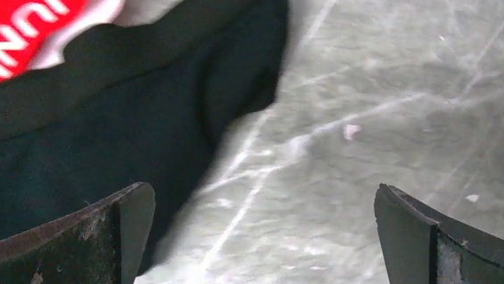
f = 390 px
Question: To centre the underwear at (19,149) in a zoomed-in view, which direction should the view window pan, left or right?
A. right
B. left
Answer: B. left

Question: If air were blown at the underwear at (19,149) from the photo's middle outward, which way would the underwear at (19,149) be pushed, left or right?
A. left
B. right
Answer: A. left

